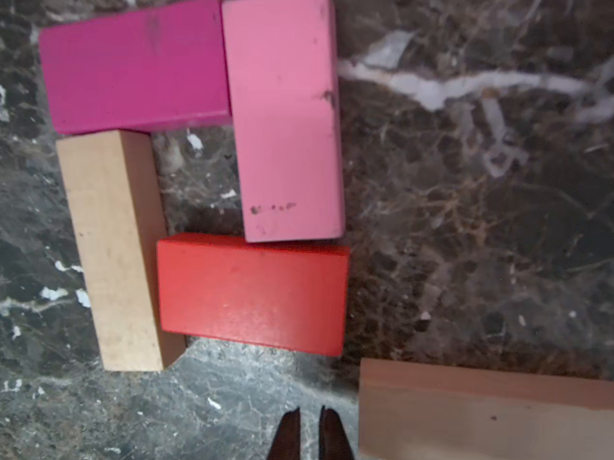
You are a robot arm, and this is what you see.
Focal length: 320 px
If I'm looking through this camera, how far away is the loose tan block near [501, 426]?
=> around 3.5 in
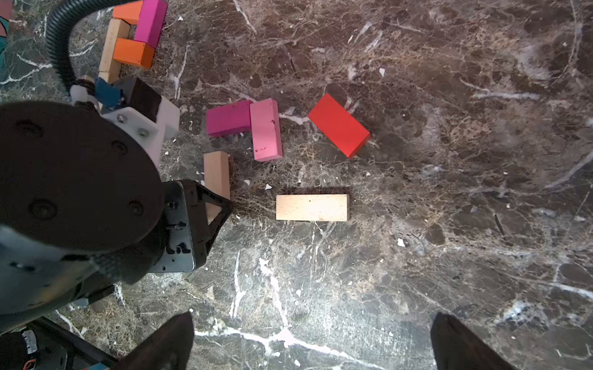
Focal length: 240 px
If I'm looking through this camera, how far away is the white bracket near [145, 122]?
=> around 7.9 in
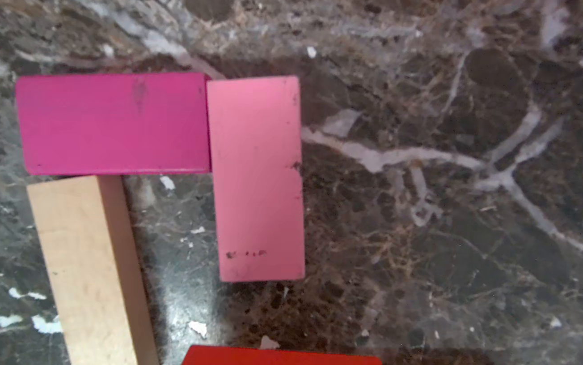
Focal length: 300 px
If I'm looking through this camera, how far away is the spot at pixel [14, 359]?
=> around 4.5 in
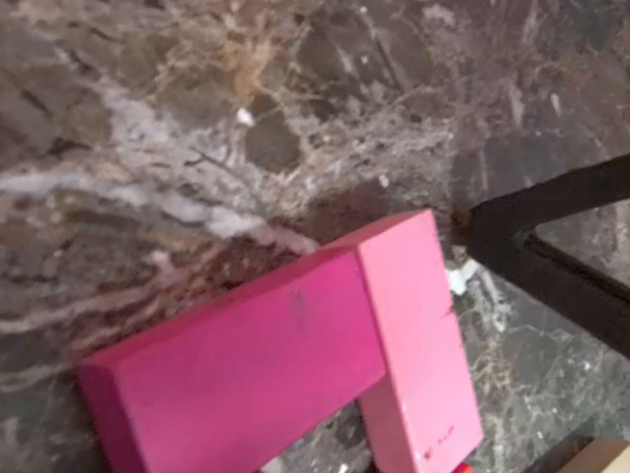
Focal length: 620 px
If I'm looking through this camera, how far away is the spot at pixel [275, 219]?
=> around 5.5 in
